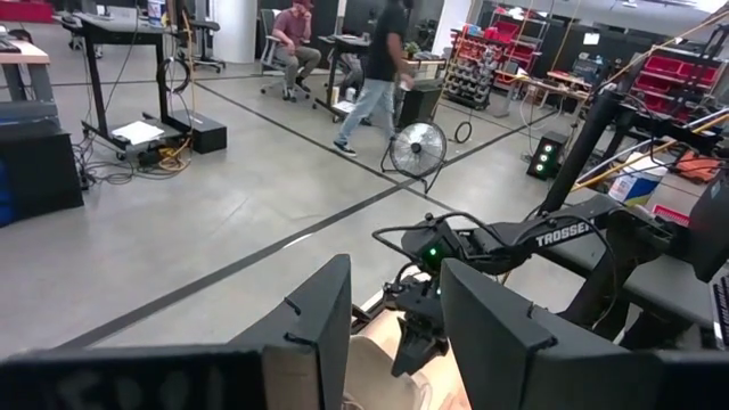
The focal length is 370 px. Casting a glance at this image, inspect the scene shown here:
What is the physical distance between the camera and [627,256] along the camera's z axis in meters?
0.59

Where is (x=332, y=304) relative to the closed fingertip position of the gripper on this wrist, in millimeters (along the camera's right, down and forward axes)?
(-17, 0, -36)

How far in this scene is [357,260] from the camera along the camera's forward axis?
2.51 metres

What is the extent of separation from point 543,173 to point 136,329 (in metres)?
4.44

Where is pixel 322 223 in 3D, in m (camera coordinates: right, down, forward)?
(-0.340, 0.118, 2.802)

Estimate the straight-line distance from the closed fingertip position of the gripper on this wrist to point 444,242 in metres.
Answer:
0.44

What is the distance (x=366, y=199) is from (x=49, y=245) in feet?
7.12

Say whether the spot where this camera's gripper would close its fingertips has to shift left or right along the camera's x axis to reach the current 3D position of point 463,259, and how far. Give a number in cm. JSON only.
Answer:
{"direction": "right", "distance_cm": 13.1}

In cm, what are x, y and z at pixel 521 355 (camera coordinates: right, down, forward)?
(2.6, 2.5, 6.3)

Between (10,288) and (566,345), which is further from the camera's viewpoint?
(10,288)

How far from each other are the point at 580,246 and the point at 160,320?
5.993ft

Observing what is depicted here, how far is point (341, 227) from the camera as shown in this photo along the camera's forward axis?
281.1cm

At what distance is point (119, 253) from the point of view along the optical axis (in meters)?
2.11

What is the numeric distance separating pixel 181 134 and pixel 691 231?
3446 mm

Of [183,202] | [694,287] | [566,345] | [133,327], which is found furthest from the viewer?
[183,202]

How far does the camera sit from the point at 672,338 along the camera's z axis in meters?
0.89

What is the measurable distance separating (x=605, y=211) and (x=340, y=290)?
1.985 ft

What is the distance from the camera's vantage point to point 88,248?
2.08 meters

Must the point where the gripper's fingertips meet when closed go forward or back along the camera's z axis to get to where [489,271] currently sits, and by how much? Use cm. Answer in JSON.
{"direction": "forward", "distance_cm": 44.2}

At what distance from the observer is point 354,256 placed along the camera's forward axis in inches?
100.20

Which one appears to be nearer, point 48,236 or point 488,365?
point 488,365

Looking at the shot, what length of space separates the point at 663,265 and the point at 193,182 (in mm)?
2962

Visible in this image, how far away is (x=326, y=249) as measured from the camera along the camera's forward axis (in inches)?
99.93

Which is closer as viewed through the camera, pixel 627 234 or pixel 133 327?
pixel 627 234

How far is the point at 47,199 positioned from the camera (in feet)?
7.27

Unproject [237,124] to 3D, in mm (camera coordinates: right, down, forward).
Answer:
(-1480, -949, 4180)

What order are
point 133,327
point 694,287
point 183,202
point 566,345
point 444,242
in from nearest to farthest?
point 566,345, point 444,242, point 694,287, point 133,327, point 183,202
